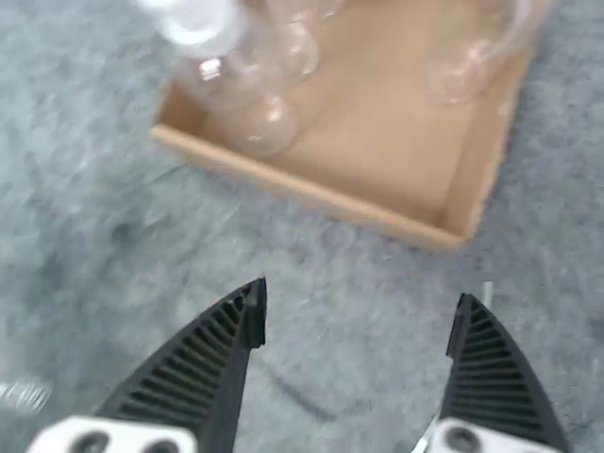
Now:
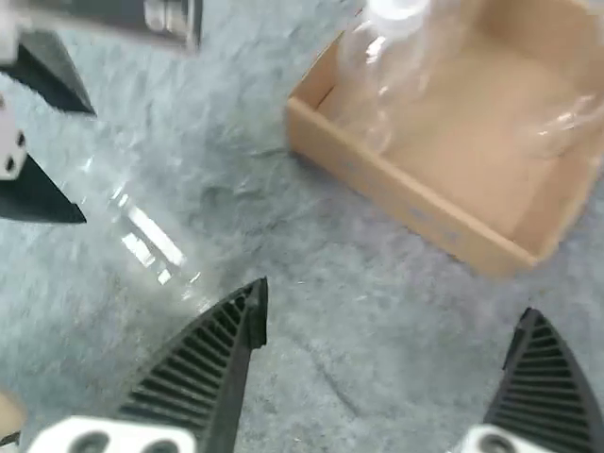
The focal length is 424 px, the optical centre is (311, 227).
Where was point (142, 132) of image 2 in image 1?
[30, 185]
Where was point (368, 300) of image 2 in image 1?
[311, 302]
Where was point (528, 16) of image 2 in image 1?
out of view
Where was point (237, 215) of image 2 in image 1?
[154, 250]
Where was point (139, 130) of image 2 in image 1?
[26, 184]
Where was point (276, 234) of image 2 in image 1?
[200, 259]
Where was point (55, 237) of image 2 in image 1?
out of view
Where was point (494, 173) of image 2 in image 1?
[414, 131]
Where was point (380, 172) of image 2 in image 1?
[280, 177]
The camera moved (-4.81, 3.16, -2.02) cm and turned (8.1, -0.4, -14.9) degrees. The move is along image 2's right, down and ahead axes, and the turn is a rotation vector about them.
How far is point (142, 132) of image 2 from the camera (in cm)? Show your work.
In image 1: (30, 185)
Lens distortion: small
Corrected for the turn = (30, 185) rotated by (-8.1, 0.4, 14.9) degrees = (51, 175)
Shift in x = 51 − 142 = -91 px
Pixels from centre = 51 − 311 = -260 px
Depth = (focal length × move right − pixels from centre × move ahead) / shift = (424 × (-4.81) − (-260) × (-2.02)) / (-91) = (-2039.44 − 525.2) / (-91) = -2564.64 / (-91) = 28.2 cm
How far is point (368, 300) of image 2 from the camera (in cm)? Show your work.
In image 1: (311, 302)
Lens distortion: small
Corrected for the turn = (311, 302) rotated by (-8.1, 0.4, 14.9) degrees = (286, 363)
Shift in x = 286 − 368 = -82 px
Pixels from centre = 286 − 311 = -25 px
Depth = (focal length × move right − pixels from centre × move ahead) / shift = (424 × (-4.81) − (-25) × (-2.02)) / (-82) = (-2039.44 − 50.5) / (-82) = -2089.94 / (-82) = 25.5 cm
